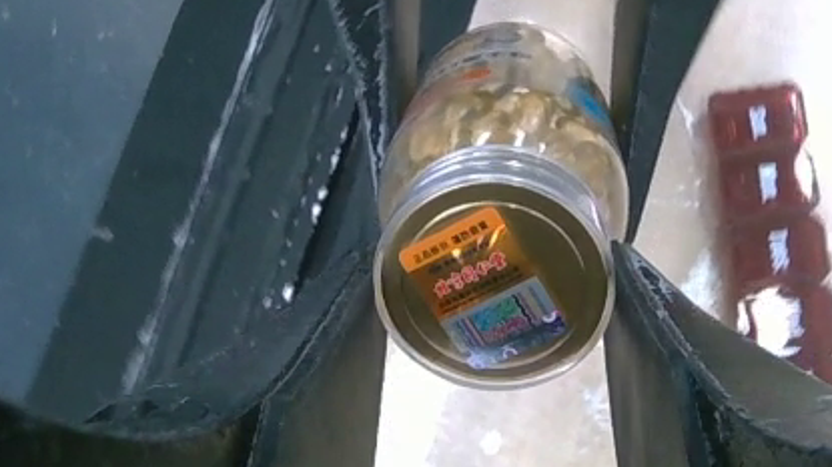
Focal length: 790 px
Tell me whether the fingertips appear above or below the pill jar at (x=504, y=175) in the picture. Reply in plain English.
The fingertips appear below the pill jar at (x=504, y=175) in the picture.
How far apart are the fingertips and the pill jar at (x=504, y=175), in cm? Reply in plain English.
Right now, the pill jar at (x=504, y=175) is 2.8 centimeters from the gripper tips.
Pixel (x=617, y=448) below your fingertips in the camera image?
Yes.
